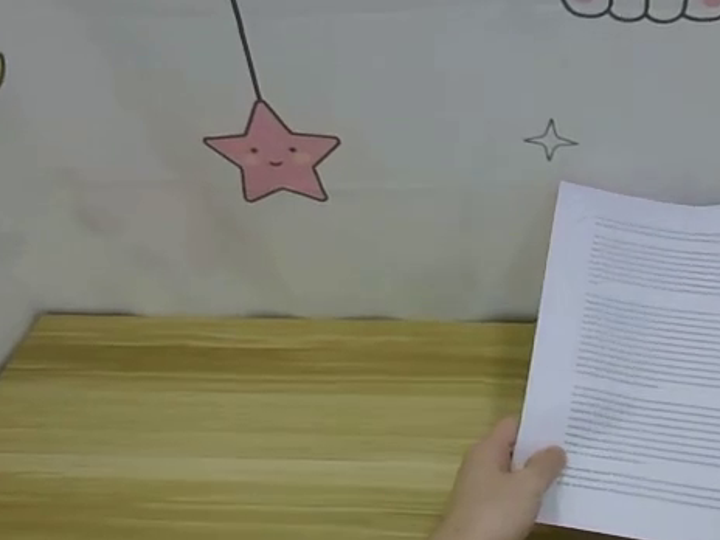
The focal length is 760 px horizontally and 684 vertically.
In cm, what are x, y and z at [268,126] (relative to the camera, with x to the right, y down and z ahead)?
(-6.8, -11.9, 60.1)

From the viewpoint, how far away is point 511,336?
2.344 ft

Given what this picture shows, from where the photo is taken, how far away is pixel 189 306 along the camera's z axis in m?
0.770

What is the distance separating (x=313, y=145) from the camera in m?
0.609

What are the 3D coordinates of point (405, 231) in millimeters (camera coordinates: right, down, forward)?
(40, -36, 669)

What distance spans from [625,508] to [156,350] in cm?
45.3

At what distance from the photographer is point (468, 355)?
689mm

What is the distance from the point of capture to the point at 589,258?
56.9 centimetres

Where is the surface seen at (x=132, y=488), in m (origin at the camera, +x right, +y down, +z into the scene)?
(-0.174, 0.188, 0.596)

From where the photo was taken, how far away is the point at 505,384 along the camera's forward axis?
64.8 centimetres

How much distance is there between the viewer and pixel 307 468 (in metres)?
0.590

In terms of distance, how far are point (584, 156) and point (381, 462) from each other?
31.4cm

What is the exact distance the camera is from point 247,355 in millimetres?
714

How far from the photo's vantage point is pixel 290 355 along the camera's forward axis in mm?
704
